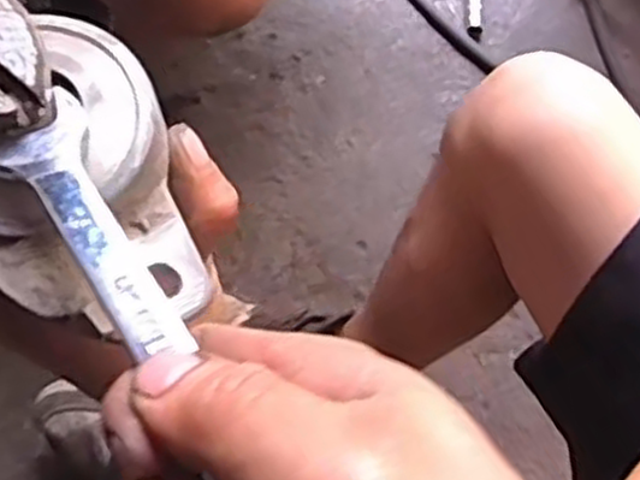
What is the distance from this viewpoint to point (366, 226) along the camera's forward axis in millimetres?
983

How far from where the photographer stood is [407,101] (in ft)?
3.406

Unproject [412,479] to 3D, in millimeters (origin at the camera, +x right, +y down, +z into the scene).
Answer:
(17, 43, 164)

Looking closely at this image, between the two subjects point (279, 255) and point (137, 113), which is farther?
point (279, 255)

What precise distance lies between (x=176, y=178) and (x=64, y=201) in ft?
0.207

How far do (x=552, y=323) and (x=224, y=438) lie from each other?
0.409 metres

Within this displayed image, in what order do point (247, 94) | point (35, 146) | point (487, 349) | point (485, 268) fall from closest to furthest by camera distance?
point (35, 146)
point (485, 268)
point (487, 349)
point (247, 94)

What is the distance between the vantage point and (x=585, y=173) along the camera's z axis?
1.645 feet

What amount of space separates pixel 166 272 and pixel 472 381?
707 mm

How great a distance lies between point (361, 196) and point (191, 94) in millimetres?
279

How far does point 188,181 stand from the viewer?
0.305 meters

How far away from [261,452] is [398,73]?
92.2 centimetres

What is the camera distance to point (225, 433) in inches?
7.03

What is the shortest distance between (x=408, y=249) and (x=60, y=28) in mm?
414

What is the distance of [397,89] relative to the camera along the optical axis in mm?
1047

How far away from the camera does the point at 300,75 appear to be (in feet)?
3.564

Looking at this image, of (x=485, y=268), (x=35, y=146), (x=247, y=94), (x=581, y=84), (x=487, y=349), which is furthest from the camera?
(x=247, y=94)

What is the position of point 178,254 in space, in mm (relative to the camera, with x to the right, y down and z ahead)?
(-43, 3, 279)

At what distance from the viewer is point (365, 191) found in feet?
3.278

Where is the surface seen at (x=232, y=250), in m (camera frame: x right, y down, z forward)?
(-0.093, 0.009, 0.973)

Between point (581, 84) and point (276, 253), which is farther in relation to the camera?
point (276, 253)

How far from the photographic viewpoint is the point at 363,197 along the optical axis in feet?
3.273
